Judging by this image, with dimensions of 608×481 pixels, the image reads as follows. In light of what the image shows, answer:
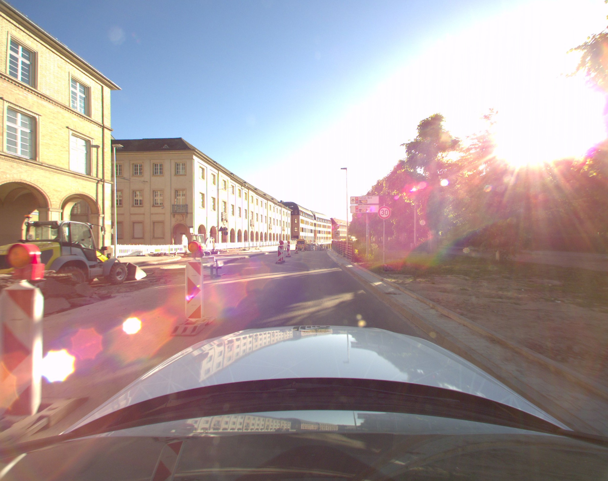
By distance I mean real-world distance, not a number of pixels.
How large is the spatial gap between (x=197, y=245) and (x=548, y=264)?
27.3 metres

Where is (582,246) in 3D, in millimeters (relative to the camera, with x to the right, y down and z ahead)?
(29581, 793, 24586)

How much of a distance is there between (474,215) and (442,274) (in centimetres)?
512

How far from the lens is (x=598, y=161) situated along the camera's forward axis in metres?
6.02

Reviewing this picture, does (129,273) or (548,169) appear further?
(548,169)

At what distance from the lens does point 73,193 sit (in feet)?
50.1

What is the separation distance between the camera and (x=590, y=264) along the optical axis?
11511 millimetres

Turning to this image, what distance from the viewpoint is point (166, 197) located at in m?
29.9

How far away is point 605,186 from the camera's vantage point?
11753 millimetres

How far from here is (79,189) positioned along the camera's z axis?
1569 centimetres

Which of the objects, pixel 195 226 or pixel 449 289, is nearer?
pixel 449 289

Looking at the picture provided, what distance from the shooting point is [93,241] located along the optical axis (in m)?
8.32

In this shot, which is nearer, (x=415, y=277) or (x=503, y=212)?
(x=415, y=277)

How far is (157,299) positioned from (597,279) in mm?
12689

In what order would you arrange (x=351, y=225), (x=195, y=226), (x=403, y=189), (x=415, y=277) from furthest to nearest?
(x=351, y=225), (x=195, y=226), (x=403, y=189), (x=415, y=277)

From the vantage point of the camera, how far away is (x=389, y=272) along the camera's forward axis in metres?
9.36

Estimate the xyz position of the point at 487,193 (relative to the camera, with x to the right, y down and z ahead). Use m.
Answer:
(9.08, -2.25, 11.51)

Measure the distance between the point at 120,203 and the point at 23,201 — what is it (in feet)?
74.8

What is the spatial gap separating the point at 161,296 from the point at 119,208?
32533mm

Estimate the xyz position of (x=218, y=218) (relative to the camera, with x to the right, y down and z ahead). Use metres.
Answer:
(-14.54, -3.27, 36.91)

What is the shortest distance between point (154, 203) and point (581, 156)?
122ft

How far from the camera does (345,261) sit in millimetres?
15413

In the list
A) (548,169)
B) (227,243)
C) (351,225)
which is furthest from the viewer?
(351,225)
